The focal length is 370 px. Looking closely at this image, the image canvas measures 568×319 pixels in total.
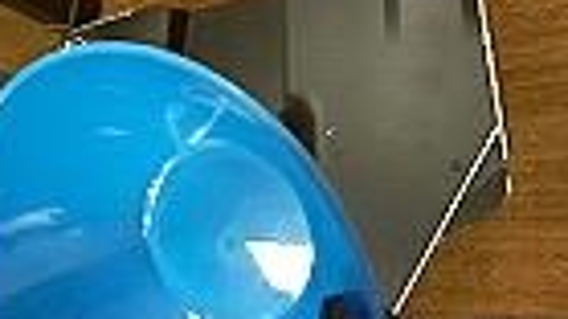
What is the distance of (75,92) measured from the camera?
0.456ft

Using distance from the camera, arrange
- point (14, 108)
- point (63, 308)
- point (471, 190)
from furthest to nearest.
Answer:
point (471, 190), point (63, 308), point (14, 108)

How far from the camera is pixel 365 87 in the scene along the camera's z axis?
0.423 meters

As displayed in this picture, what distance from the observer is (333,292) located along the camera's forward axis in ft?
0.444

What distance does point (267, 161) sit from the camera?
15.8 centimetres

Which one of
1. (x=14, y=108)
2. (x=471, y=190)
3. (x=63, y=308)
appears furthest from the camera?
(x=471, y=190)

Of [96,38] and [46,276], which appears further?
[96,38]

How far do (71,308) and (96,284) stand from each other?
0.013 meters

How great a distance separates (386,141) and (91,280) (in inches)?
12.23

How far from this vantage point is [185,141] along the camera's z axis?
6.63 inches

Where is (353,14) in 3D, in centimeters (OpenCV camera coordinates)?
(8.6, -17.9, 44.8)

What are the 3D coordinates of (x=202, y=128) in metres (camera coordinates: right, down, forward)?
(-0.035, -0.013, 0.159)

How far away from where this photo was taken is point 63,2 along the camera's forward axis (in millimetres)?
912

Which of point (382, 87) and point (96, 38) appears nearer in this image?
point (382, 87)

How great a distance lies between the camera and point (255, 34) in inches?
21.24

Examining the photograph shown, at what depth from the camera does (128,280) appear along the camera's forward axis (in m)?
0.185

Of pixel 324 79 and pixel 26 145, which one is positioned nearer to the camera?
pixel 26 145

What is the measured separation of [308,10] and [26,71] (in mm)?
398

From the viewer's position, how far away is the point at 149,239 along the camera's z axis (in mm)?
192

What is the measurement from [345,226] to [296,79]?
1.224 feet

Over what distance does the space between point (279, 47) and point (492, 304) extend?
432mm

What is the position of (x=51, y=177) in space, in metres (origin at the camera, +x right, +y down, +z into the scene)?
(-0.099, 0.008, 0.161)

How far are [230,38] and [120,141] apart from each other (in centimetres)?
43.3
